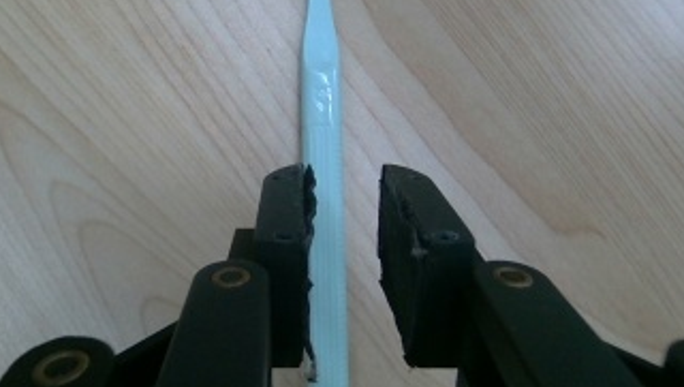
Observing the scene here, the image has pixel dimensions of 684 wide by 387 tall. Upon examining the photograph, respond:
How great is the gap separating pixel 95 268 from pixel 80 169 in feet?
0.098

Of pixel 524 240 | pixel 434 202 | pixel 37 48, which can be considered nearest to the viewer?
pixel 434 202

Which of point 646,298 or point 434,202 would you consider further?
point 646,298

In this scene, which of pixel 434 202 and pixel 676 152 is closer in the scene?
pixel 434 202

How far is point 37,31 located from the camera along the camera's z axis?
0.437ft

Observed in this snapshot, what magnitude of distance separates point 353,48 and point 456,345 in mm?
105

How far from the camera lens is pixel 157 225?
137 mm

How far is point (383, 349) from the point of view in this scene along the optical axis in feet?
0.489

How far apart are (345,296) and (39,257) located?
9.2cm

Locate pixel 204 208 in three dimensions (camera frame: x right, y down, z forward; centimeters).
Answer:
(-4.2, 0.5, 14.0)

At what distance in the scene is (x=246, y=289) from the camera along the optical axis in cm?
6.6

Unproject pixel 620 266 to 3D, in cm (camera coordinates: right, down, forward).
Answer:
(9.5, 2.5, 16.7)

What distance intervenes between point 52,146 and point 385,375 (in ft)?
0.408

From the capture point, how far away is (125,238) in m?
0.135

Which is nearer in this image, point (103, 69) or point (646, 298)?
point (103, 69)

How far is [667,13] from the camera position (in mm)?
175

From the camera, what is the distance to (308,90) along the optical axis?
0.146m

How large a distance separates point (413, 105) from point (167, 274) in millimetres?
95

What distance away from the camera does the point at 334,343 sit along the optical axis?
5.62 inches

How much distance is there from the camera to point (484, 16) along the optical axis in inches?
6.35

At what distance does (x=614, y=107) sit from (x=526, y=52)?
0.037 metres

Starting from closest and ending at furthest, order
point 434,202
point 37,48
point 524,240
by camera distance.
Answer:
point 434,202 < point 37,48 < point 524,240

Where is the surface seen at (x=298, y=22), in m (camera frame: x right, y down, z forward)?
(-0.014, -0.056, 0.149)
